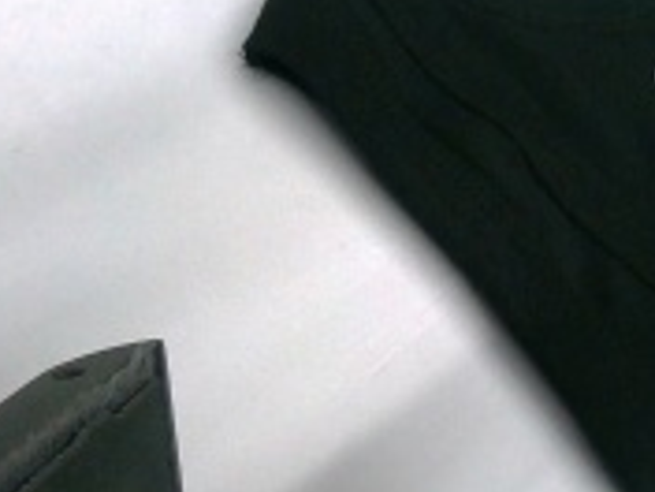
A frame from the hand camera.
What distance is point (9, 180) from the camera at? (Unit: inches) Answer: Somewhere near 6.4 inches.
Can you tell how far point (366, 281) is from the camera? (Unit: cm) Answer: It's about 16.4 centimeters away.
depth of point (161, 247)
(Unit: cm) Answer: Looks like 16.0 centimeters.
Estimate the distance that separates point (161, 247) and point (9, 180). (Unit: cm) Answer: Roughly 2.9 centimeters in a straight line.
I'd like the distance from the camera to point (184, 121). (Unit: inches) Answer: Depth: 6.8 inches.
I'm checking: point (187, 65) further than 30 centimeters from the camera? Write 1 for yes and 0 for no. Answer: 0
